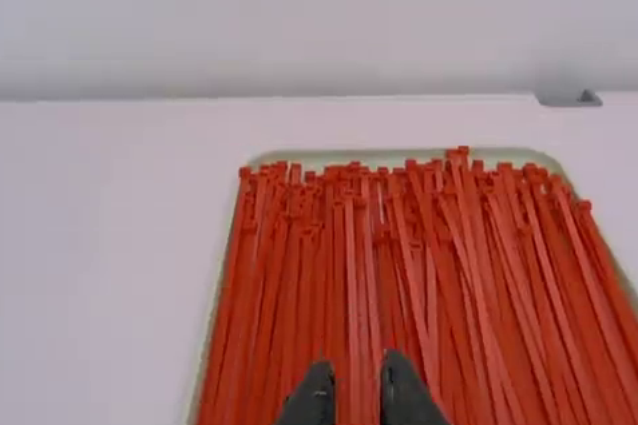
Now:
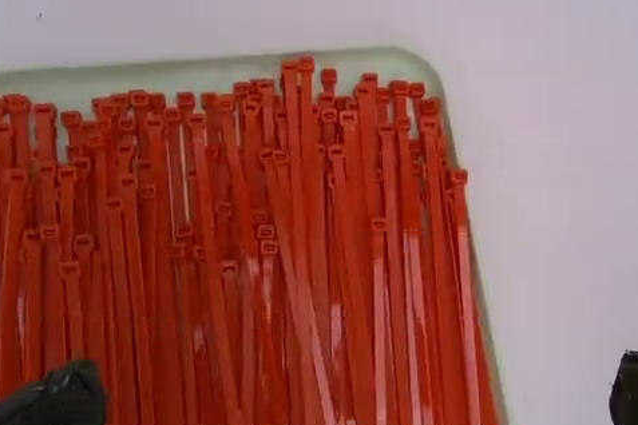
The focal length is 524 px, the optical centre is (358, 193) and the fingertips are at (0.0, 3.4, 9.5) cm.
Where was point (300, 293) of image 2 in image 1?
[471, 261]
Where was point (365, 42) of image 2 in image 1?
[501, 146]
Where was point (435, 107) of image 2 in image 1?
[558, 178]
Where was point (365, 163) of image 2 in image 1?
[511, 200]
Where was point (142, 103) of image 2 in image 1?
[356, 167]
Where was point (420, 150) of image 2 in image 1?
[549, 198]
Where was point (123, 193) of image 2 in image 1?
[344, 198]
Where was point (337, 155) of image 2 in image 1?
[491, 193]
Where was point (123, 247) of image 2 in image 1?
[343, 225]
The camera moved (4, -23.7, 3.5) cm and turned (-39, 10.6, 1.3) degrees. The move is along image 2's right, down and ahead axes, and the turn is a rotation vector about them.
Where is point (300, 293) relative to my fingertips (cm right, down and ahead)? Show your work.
Same point in image 1: (471, 261)
Lens distortion: small
With the camera's turn undone = (471, 261) rotated by (39, -10.6, -1.3) degrees = (376, -129)
Disparity in y = -129 - 293 = -422 px
Pixels from centre = -129 - 193 = -322 px
Depth = (focal length * move down - pixels from centre * move ahead) / disparity = (524 * (-23.7) - (-322) * 3.5) / (-422) = (-12418.8 - (-1127)) / (-422) = -11291.8 / (-422) = 26.8 cm
Right of the camera = (x - centre x) * depth / focal length = (300 - 358) * 26.8 / 524 = -3.0 cm
Down from the camera = (y - centre y) * depth / focal length = (293 - 193) * 26.8 / 524 = 5.1 cm
From the fingertips = (right, down, depth) - fingertips = (-3.0, 5.1, 26.8) - (0.0, 3.4, 9.5) = (-3.0, 1.7, 17.3) cm
Would the fingertips close on that exact spot? no
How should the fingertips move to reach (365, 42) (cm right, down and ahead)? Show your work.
Same point in image 1: (501, 146)
Lens distortion: small
With the camera's turn undone = (501, 146) rotated by (39, -10.6, -1.3) degrees = (424, -307)
Disparity in y = -307 - 42 = -349 px
Pixels from centre = -307 - 193 = -500 px
Depth = (focal length * move down - pixels from centre * move ahead) / disparity = (524 * (-23.7) - (-500) * 3.5) / (-349) = (-12418.8 - (-1750)) / (-349) = -10668.8 / (-349) = 30.6 cm
Right of the camera = (x - centre x) * depth / focal length = (365 - 358) * 30.6 / 524 = 0.4 cm
Down from the camera = (y - centre y) * depth / focal length = (42 - 193) * 30.6 / 524 = -8.8 cm
From the fingertips = (right, down, depth) - fingertips = (0.4, -8.8, 30.6) - (0.0, 3.4, 9.5) = (0.4, -12.2, 21.1) cm
Would the fingertips close on that exact spot? no
